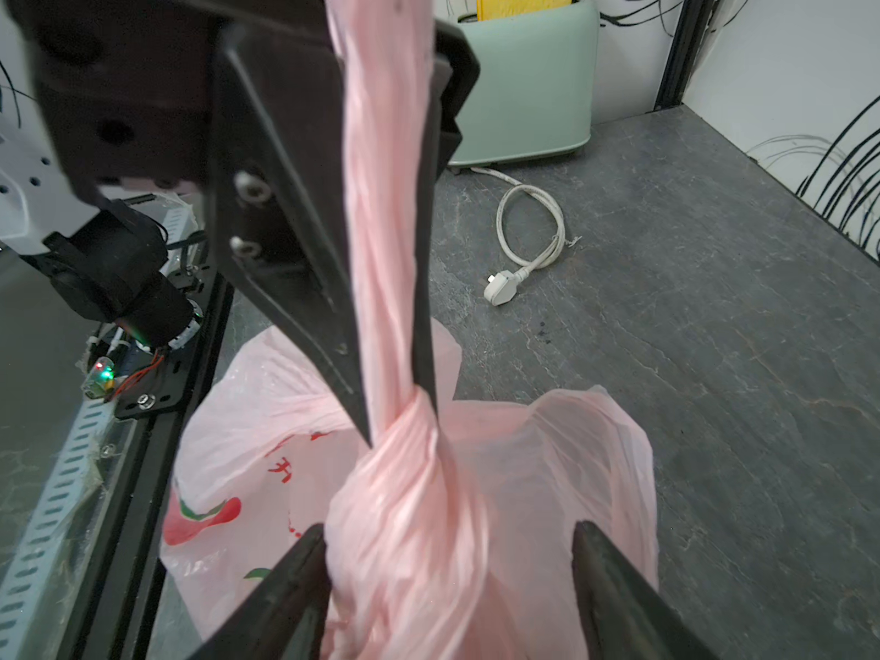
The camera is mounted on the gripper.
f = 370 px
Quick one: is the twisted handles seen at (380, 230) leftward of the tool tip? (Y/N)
Y.
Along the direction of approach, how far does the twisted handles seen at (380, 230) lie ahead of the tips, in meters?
I'd say 0.006 m.
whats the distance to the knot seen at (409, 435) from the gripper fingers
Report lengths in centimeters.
The fingertips are 3.9 cm from the knot seen at (409, 435).
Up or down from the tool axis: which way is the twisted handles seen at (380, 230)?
To aim directly at the twisted handles seen at (380, 230), the end effector must shift, in its own frame, up.
